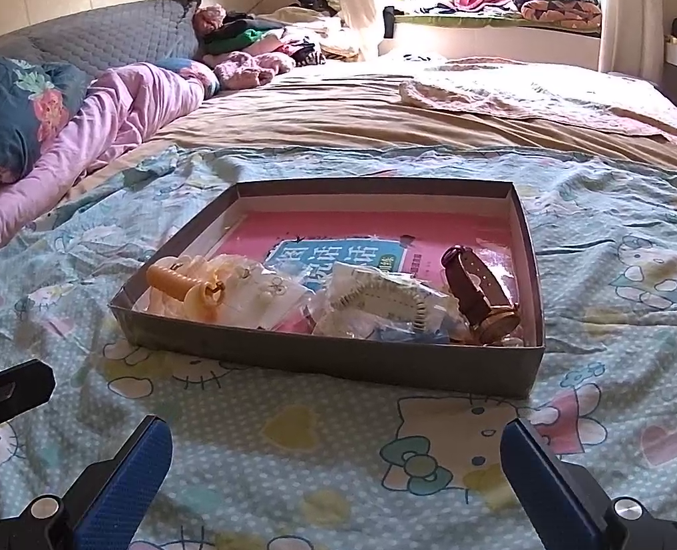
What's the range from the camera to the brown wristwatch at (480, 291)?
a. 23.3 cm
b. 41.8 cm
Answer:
a.
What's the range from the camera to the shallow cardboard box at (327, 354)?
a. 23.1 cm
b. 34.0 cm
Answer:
a.
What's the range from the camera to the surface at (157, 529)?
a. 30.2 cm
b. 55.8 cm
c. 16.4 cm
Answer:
c.
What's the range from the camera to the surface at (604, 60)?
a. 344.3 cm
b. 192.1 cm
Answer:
b.
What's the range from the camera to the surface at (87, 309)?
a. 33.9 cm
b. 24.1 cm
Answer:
a.
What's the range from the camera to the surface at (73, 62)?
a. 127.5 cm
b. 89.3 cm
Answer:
a.
